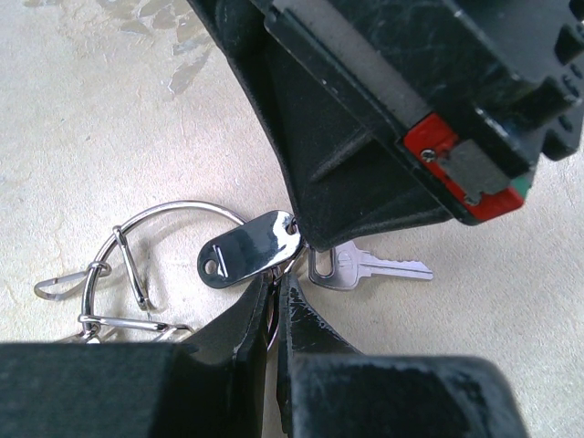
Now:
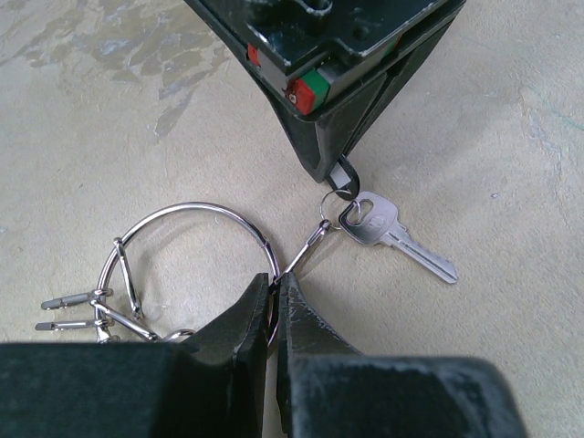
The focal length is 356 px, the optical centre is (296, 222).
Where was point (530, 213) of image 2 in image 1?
[540, 192]
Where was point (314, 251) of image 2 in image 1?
hidden
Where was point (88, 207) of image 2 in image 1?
[96, 161]
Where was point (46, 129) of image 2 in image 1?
[46, 75]
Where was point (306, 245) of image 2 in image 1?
hidden
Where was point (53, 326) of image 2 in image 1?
[61, 279]
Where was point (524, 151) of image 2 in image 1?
hidden
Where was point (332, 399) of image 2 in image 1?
on the gripper
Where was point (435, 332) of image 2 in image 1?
[451, 297]
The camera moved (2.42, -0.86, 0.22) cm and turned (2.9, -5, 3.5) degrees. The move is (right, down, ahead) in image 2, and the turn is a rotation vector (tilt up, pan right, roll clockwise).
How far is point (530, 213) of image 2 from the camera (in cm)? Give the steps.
Same point in image 1: (540, 192)
Lens distortion: small
With the camera's turn undone = (540, 192) rotated by (-2.9, 5, -3.5) degrees = (586, 192)
Shift in x = 586 - 530 = 56 px
Pixels from centre = 586 - 296 = 290 px
Depth = (focal length * move right - pixels from centre * move ahead) / shift = (356 * 2.42 - 290 * 0.22) / 56 = (861.52 - 63.8) / 56 = 797.72 / 56 = 14.2 cm
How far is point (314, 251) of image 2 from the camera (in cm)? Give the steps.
Same point in image 1: hidden, so can't triangulate
Depth ~ 15.7 cm
